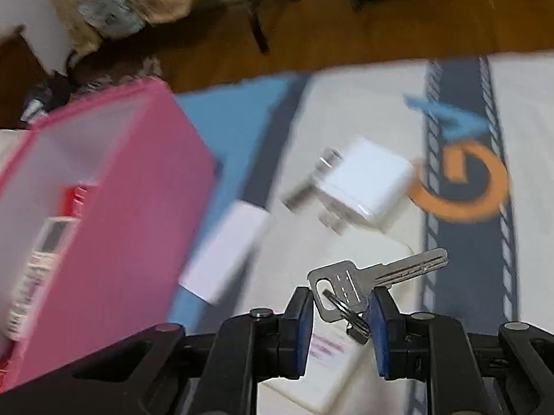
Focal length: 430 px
Q: How wide is the white charger @ (372, 177) where the fingers would close on it? [mm] Format: JSON
A: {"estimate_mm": 50}
Q: How far does the white charger @ (372, 177) lie from the point of view of this shot? [mm] Format: JSON
A: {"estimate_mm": 295}
Q: Checking: how far is the pink box @ (128, 141) from my camera right now? [mm] Format: JSON
A: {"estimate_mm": 274}
